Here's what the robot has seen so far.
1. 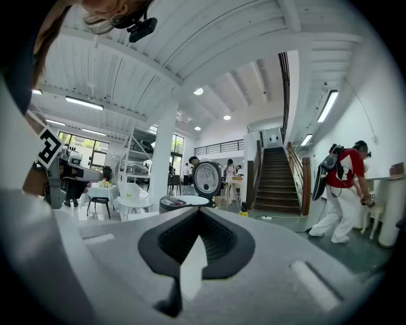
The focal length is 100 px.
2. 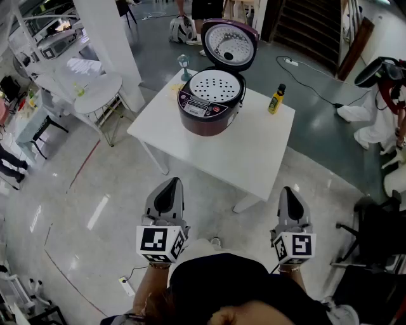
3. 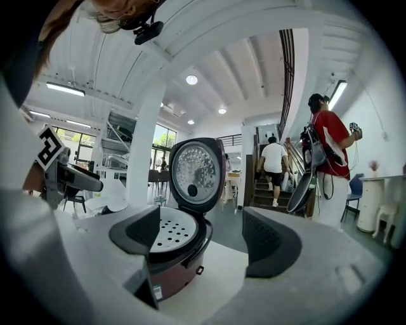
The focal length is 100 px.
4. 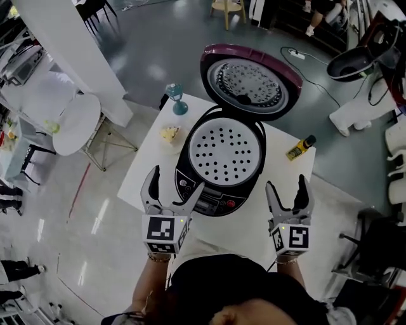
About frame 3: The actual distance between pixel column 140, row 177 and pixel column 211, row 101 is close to 607 centimetres.
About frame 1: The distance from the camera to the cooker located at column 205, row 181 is 73 centimetres.
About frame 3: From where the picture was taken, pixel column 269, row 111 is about 471 centimetres away.
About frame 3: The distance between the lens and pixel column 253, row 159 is 207 centimetres.
